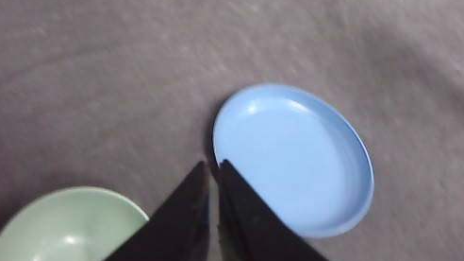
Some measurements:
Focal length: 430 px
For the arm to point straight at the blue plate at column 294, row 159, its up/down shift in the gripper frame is 21.6 cm down.
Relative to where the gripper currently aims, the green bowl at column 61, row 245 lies 14.1 cm to the left and 21.5 cm down.
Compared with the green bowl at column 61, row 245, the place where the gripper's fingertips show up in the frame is higher.
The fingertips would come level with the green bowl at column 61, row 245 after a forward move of 20.7 cm.
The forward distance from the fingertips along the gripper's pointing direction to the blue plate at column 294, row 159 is 35.0 cm.
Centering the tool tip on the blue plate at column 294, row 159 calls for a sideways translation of 9.6 cm to the right.
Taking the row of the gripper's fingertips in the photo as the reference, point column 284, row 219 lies below it.
